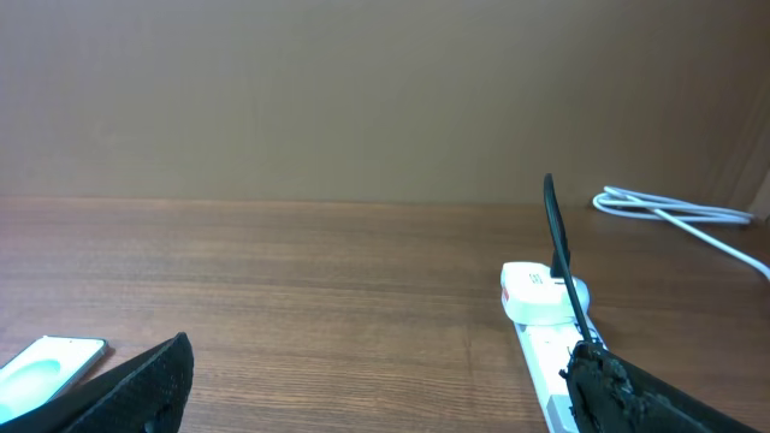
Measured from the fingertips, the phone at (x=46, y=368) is 36 centimetres away.
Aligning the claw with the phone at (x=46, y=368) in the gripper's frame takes 28 centimetres left and 17 centimetres down.
